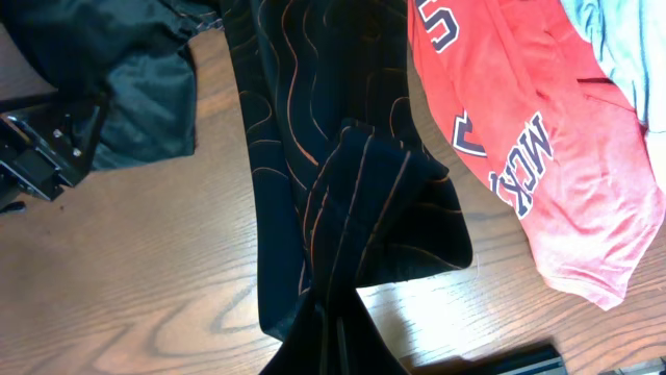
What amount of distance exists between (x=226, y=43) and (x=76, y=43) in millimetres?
149

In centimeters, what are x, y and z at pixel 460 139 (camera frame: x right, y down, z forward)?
(12.6, -4.5, 32.4)

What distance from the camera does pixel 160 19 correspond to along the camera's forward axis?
12.45 inches

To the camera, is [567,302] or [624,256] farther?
[567,302]

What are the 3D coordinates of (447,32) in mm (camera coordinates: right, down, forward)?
(101, -131, 288)

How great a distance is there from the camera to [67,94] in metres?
0.339

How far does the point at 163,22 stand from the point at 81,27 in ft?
0.277

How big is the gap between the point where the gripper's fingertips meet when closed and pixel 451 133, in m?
0.271

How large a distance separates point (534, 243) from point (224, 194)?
0.325m

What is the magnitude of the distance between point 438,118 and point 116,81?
321 mm

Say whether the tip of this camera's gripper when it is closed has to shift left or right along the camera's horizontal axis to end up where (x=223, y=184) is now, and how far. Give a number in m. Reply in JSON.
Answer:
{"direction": "left", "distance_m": 0.114}

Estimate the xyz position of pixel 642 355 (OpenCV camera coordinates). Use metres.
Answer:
(0.353, 0.192, 0.380)

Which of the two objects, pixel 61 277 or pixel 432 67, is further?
pixel 61 277

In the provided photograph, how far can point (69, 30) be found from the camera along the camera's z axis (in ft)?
1.068

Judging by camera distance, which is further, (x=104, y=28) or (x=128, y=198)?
(x=128, y=198)

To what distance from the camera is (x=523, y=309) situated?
1.236ft

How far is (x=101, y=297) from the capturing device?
412 mm

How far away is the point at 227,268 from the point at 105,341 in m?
0.203

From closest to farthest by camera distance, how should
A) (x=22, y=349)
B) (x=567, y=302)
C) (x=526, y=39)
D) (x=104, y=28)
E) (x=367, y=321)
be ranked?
(x=367, y=321) < (x=526, y=39) < (x=104, y=28) < (x=567, y=302) < (x=22, y=349)

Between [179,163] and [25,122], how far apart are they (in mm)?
132

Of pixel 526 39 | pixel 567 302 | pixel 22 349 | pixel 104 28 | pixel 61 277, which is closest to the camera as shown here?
pixel 526 39

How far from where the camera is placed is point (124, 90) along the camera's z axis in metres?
0.337

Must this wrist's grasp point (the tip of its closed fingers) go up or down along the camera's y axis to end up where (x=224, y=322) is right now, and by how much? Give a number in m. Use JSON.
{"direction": "down", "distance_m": 0.131}

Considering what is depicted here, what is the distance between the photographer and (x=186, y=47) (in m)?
0.327

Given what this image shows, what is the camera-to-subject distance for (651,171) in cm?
31.7

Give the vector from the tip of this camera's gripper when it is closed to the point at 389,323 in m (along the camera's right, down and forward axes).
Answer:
(0.070, 0.126, 0.299)

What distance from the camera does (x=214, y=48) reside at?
32.7cm
